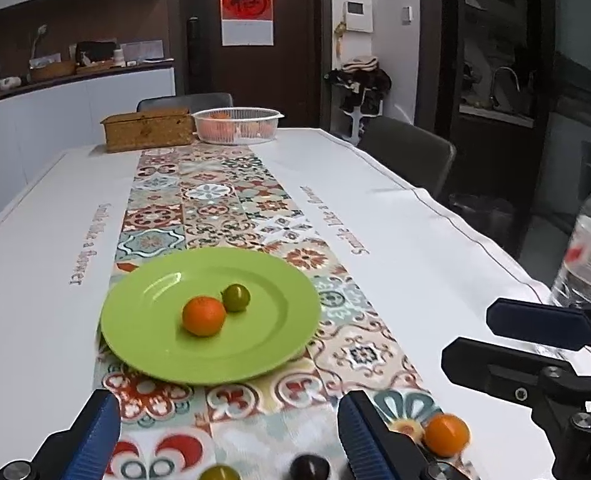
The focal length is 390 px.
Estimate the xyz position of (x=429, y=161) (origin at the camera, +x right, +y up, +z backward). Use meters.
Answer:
(0.298, 0.178, -0.805)

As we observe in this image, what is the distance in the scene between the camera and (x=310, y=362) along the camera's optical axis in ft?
1.090

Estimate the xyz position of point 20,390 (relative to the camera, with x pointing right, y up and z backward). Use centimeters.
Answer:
(-24.3, -13.0, -26.0)

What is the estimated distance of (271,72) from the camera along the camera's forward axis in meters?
2.375

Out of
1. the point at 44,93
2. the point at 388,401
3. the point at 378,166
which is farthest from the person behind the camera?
the point at 44,93

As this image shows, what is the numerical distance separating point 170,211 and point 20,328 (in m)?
0.327

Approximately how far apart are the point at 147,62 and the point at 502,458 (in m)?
2.160

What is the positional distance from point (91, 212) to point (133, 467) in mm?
514

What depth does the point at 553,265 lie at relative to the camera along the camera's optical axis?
4.324 feet

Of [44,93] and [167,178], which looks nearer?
[167,178]

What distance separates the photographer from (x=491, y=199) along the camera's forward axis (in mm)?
2322

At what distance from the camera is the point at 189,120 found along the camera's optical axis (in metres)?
1.027

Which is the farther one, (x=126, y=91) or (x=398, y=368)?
(x=126, y=91)

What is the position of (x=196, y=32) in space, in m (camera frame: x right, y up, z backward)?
(-0.552, 1.328, -2.116)

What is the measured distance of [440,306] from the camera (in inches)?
16.79

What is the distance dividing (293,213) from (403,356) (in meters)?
0.334

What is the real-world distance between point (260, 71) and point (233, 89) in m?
0.212

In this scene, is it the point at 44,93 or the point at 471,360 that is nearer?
the point at 471,360

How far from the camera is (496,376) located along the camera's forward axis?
118 millimetres

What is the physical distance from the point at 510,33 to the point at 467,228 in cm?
279.5

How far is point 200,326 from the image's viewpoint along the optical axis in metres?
0.332

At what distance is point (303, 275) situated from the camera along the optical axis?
16.54 inches

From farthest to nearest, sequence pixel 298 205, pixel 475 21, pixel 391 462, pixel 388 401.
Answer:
pixel 475 21 → pixel 298 205 → pixel 388 401 → pixel 391 462
